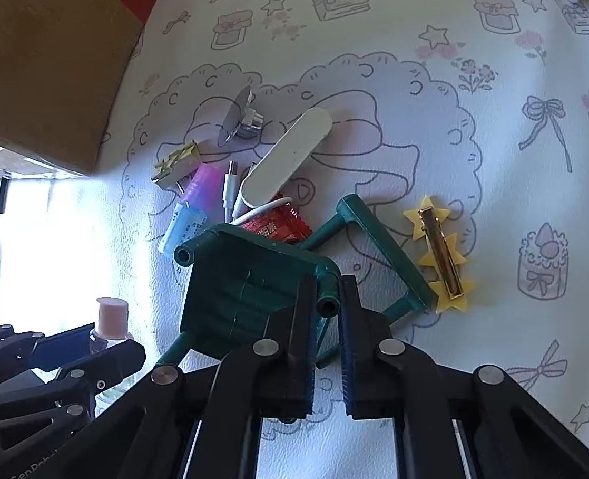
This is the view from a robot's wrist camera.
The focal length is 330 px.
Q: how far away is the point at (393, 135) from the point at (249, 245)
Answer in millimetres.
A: 92 mm
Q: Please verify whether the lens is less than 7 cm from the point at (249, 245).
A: no
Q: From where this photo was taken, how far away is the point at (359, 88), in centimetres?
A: 16.5 cm
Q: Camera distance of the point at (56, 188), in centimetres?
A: 24.3 cm
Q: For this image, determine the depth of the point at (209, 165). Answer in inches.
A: 6.9 in
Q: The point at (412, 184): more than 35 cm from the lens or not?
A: no
